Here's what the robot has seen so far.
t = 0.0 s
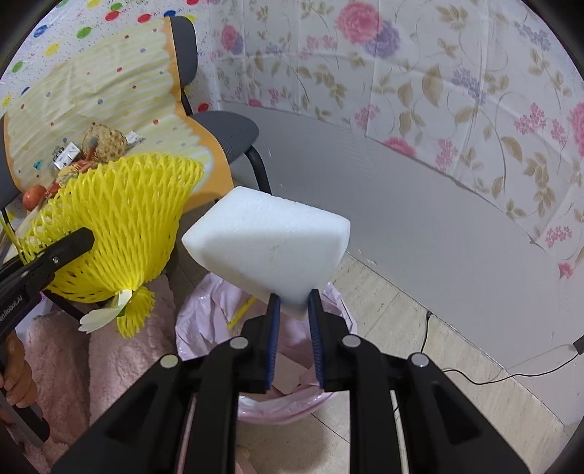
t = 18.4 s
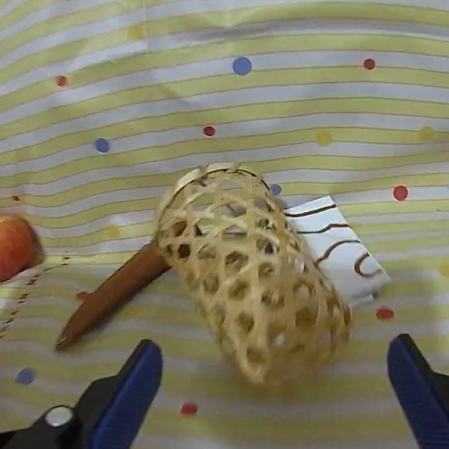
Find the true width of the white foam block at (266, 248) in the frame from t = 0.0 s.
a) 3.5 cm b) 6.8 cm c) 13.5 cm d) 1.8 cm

b

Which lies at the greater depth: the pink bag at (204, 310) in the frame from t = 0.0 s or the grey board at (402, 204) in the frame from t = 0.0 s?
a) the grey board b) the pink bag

a

